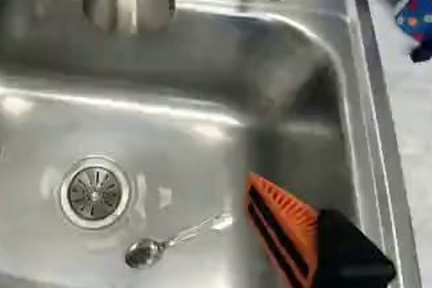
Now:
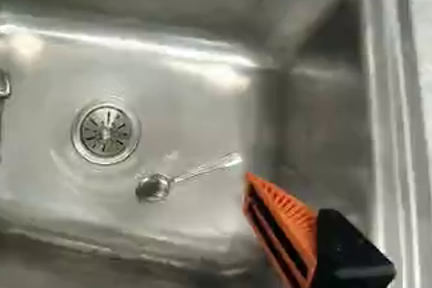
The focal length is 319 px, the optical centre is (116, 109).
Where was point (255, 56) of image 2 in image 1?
[239, 116]
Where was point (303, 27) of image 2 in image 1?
[284, 90]
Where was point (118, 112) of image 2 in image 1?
[106, 172]
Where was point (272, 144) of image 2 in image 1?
hidden
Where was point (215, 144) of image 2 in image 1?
[205, 204]
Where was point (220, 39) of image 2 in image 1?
[205, 98]
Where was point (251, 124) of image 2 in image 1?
[240, 183]
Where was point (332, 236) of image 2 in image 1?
on the gripper
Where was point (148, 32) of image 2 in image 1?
[135, 92]
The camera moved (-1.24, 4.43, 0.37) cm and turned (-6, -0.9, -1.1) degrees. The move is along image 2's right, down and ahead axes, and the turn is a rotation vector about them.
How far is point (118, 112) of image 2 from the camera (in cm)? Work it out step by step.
In image 1: (106, 172)
Lens distortion: small
Without the rotation = (106, 172) rotated by (6, 0.9, 1.1) degrees = (110, 138)
Shift in y = 138 - 112 = 26 px
Pixels from centre = 138 - 109 = 29 px
Depth = (focal length × move down - pixels from centre × move ahead) / shift = (319 × 4.43 - 29 × 0.37) / 26 = (1413.17 - 10.73) / 26 = 1402.44 / 26 = 53.9 cm
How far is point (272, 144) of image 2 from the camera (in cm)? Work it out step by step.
In image 1: hidden, so can't triangulate
Depth ≈ 48.0 cm
